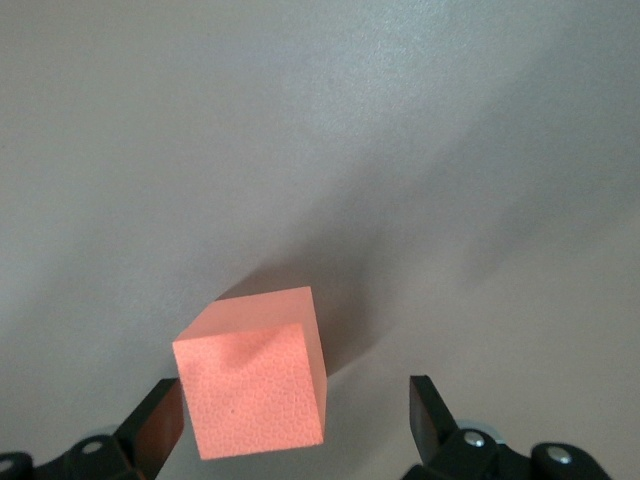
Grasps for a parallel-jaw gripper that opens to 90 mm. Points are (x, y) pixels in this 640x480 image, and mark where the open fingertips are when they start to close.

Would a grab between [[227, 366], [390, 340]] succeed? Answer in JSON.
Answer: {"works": false, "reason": "finger_hits_object"}

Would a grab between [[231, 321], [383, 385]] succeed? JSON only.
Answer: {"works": false, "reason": "finger_hits_object"}

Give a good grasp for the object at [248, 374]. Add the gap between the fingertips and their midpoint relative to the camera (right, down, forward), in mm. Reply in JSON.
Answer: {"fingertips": [[184, 388], [344, 346]], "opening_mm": 88, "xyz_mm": [-31, 66, 202]}

